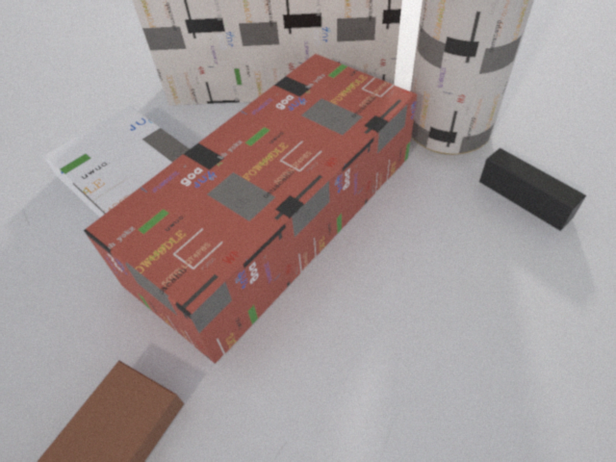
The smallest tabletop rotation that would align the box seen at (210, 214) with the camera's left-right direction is 51°.
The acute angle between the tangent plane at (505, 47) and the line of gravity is 0°.
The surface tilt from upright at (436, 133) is 0°.
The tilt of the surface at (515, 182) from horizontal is 89°.
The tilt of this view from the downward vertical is 38°.
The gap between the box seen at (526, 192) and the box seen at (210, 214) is 1.7 inches.
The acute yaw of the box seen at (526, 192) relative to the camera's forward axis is 38°.
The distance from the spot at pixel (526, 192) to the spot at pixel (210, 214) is 6.5 inches.
